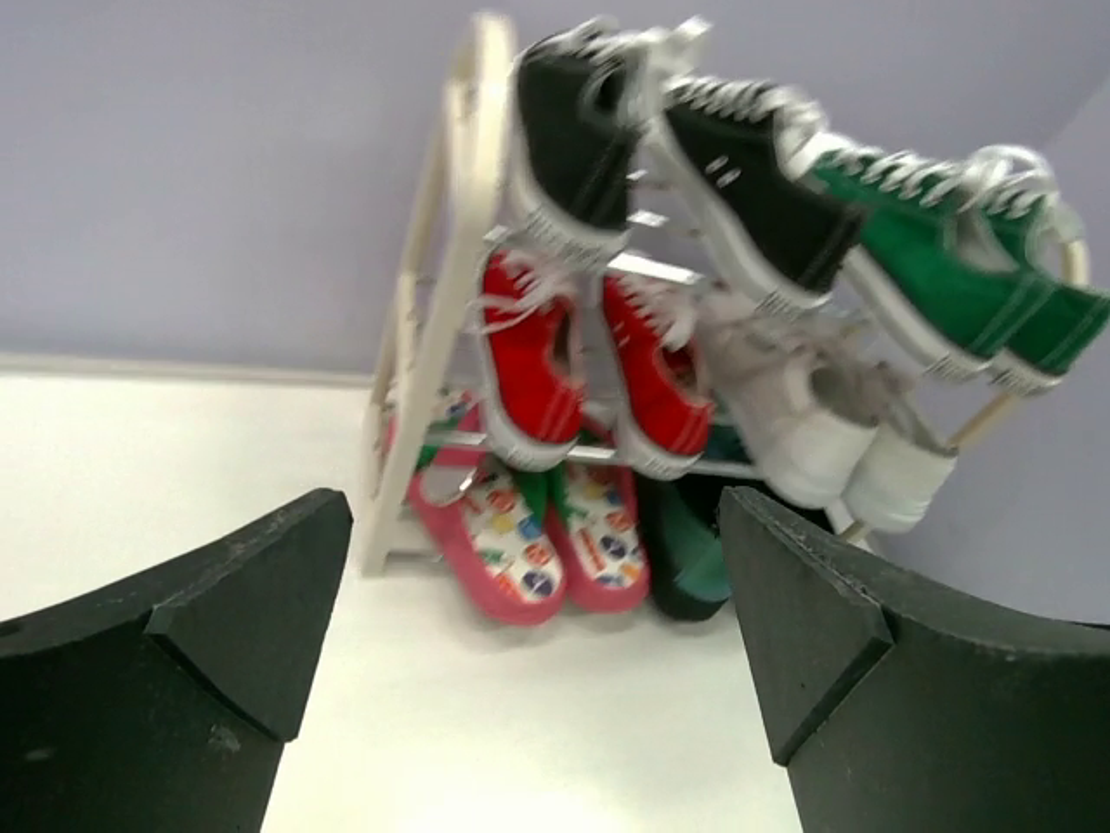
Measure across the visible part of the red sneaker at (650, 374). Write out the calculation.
True span ≈ 6.0 cm
Opposite edges: (621, 377), (700, 369)
Span in the image = √((700 - 621)² + (377 - 369)²) = 79 px
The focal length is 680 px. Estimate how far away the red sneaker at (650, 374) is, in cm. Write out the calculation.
Depth = focal length · true span / span in the image = 680 · 6.0 / 79 = 51.6 cm
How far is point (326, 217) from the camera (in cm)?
57.9
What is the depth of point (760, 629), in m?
0.124
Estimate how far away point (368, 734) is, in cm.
49.9
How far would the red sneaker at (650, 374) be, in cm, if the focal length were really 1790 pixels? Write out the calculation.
Depth = focal length · true span / span in the image = 1790 · 6.0 / 79 = 135.9 cm
